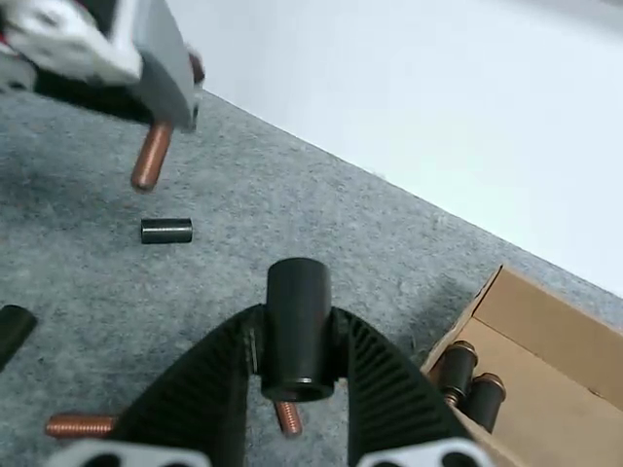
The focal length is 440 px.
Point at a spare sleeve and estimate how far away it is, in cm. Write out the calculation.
Pixel: (167, 230)
Edge pixels: (166, 218), (166, 243)
Apparent span = 243 - 218 = 25 px
Real span ~ 1.8 cm
Distance = focal length * real span / apparent span = 440 * 1.8 / 25 = 31.7 cm
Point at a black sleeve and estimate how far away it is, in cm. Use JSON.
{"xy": [299, 293], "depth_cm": 12.8}
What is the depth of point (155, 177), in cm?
16.8
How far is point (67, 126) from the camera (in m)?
0.412
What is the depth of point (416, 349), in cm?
29.4
